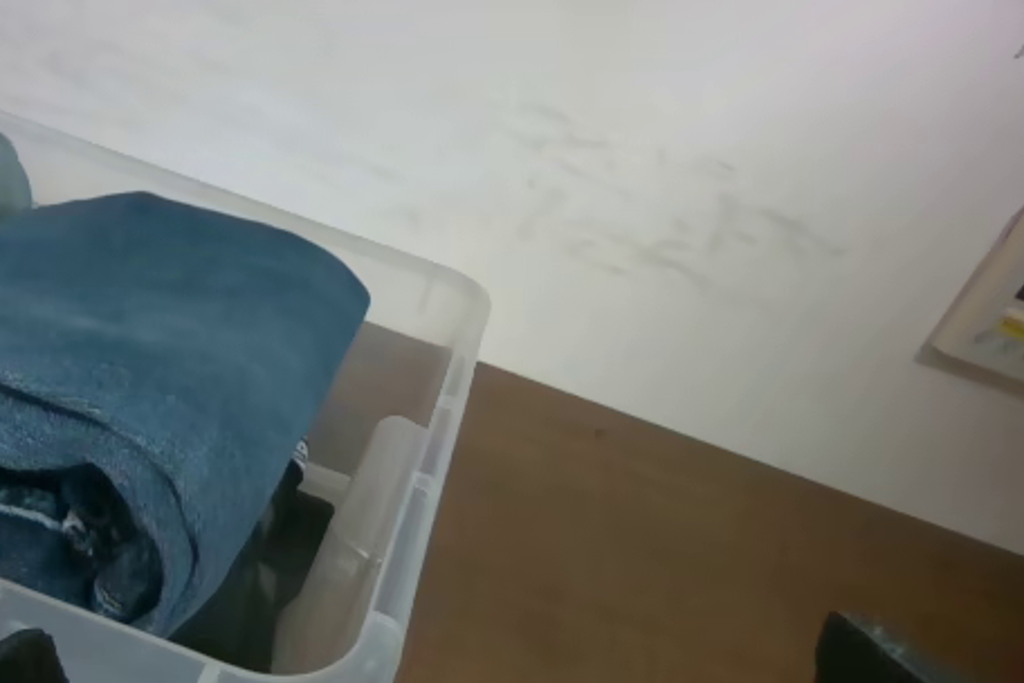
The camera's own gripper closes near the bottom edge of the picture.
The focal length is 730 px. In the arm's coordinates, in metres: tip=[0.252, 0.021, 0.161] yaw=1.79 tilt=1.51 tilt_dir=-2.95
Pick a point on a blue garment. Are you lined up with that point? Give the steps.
Blue garment: at (113, 333)
Spot straight below the gripper: below the picture
Error right in the picture ≈ -0.083 m
Error up in the picture ≈ 0.138 m
Picture right, in the arm's axes = (cos(yaw), sin(yaw)) = (cos(1.79), sin(1.79)) = (-0.217, 0.976)
Picture up, in the arm's axes = (-sin(yaw), cos(yaw)) = (-0.976, -0.217)
Move = error right × picture right + error up × picture up = -0.083 × (-0.217, 0.976) + 0.138 × (-0.976, -0.217) = (-0.117, -0.111) m
Target = tip + move = (0.252, 0.021) + (-0.117, -0.111) = (0.135, -0.090) m
Length of the move = √((-0.117)² + (-0.111)²) = 0.161 m
Lined up (within 0.02 m)? 0.161 ≥ 0.02, so no
